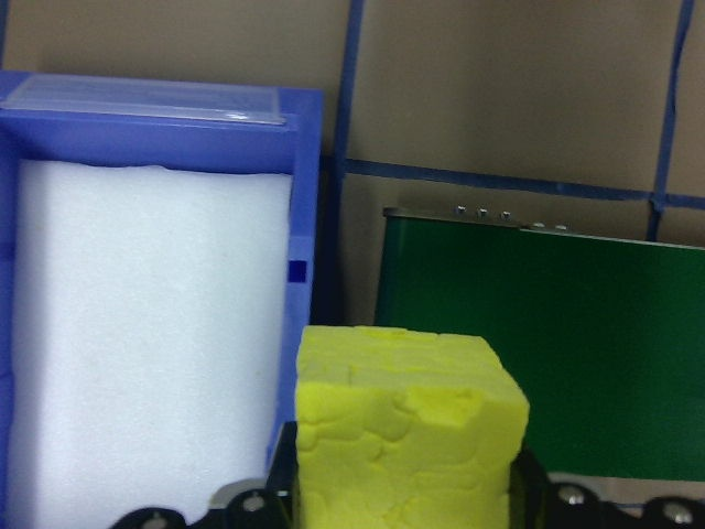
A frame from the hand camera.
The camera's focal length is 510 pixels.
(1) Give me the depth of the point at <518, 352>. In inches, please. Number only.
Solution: 12
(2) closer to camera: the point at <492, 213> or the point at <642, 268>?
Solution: point at <642, 268>
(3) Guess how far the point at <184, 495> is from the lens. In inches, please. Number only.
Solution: 13
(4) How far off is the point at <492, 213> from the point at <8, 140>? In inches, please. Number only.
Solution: 13
